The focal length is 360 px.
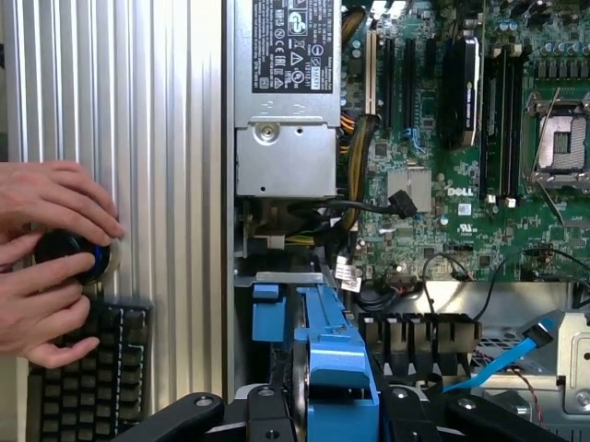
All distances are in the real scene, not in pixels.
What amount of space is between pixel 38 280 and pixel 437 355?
0.347 metres

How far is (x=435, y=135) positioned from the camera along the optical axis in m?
0.372

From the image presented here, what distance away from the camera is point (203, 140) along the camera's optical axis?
1.306ft

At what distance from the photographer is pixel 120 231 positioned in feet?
1.298

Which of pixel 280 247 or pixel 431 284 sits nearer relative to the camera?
pixel 280 247

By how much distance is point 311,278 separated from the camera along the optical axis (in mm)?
242

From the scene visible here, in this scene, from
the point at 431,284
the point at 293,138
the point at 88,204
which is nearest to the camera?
the point at 293,138

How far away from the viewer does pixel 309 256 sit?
316mm

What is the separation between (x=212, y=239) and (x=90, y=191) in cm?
13.3

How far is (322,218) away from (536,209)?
224 mm

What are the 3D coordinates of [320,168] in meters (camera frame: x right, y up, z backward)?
(0.016, 0.036, -0.230)

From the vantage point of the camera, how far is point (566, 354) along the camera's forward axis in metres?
0.298

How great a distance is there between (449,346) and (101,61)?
0.455 metres

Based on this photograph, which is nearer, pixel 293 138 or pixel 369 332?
pixel 293 138

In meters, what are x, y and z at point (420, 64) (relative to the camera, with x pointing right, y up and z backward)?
(0.128, 0.163, -0.366)

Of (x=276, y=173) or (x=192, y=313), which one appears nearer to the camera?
(x=276, y=173)

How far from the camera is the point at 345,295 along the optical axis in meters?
0.389

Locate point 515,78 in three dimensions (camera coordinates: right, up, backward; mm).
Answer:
(222, 147, -359)

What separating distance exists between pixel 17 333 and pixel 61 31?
0.319 meters

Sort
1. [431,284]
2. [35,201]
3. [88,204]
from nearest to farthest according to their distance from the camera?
[35,201], [88,204], [431,284]

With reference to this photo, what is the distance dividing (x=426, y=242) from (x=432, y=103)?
0.143 metres

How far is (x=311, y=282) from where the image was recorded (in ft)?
0.796

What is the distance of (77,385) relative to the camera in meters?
0.378
